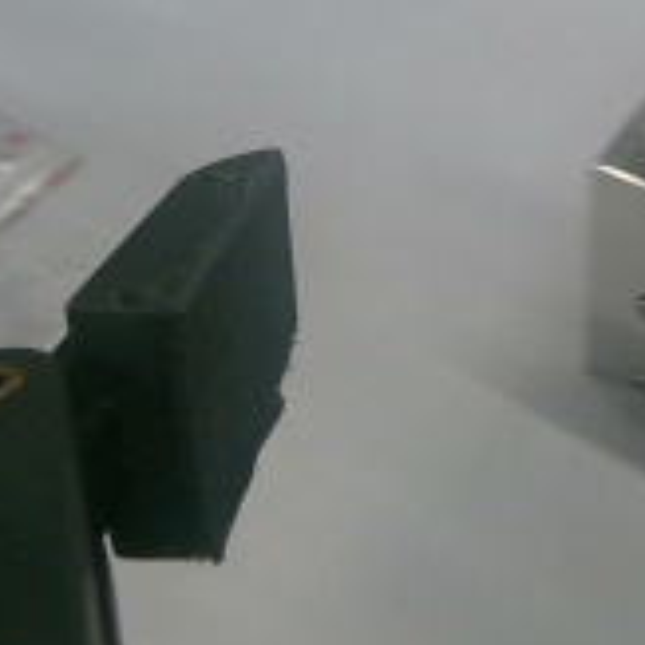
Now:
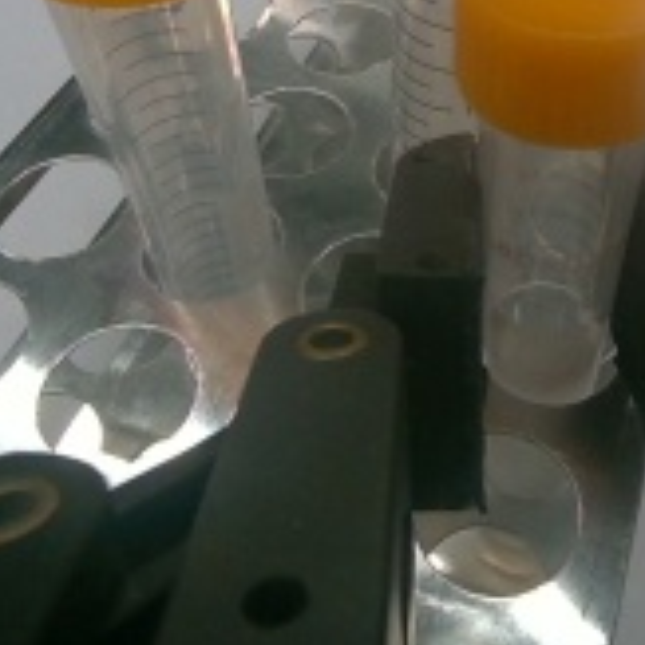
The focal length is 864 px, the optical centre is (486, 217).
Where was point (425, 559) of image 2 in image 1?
out of view
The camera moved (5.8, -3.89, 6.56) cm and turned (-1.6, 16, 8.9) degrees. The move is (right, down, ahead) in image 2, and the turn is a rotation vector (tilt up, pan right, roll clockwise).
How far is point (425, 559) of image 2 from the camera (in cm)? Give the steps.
In image 1: out of view, so can't triangulate
Estimated depth ≈ 8.6 cm
